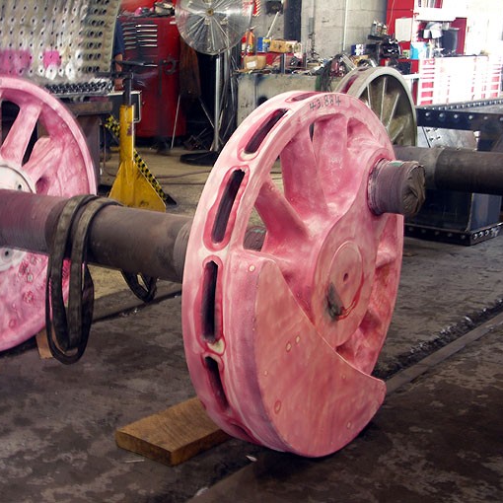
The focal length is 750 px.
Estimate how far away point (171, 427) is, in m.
2.150
